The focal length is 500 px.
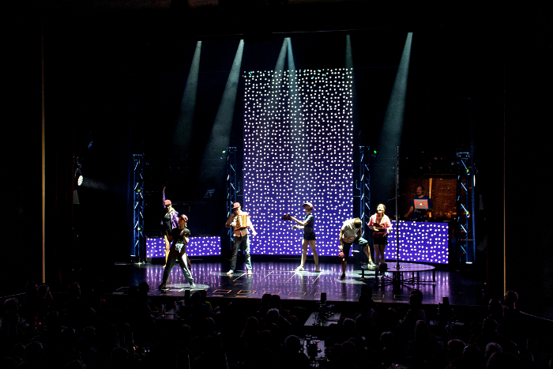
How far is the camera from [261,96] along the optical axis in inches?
590

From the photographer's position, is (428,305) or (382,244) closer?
(428,305)

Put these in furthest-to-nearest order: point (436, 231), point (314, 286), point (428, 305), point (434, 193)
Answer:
point (434, 193)
point (436, 231)
point (314, 286)
point (428, 305)

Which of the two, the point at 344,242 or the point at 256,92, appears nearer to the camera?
the point at 344,242

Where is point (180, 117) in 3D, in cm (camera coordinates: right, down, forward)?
(-317, -222, 1652)

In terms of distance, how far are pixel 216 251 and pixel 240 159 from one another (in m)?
3.09

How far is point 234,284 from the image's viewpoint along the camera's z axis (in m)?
10.8

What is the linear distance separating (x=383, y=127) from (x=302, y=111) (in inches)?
117

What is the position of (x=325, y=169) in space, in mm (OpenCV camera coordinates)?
(1442, -438, 14609)

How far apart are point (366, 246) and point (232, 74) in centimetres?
752

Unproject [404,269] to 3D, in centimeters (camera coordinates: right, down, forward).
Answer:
(253, 167, 986)

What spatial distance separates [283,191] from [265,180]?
640mm

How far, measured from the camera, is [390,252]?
13812 millimetres

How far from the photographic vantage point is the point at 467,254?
13.0 m

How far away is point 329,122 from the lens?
14.6 m

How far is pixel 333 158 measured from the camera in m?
14.6

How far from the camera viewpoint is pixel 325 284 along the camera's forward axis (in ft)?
34.9

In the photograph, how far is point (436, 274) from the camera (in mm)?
12305

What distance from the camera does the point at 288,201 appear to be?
1487cm

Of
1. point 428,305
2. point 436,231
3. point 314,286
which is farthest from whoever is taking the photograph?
point 436,231

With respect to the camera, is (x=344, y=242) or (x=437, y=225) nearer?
(x=344, y=242)

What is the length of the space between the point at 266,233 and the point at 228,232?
1122mm

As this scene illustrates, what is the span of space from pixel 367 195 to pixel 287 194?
103 inches
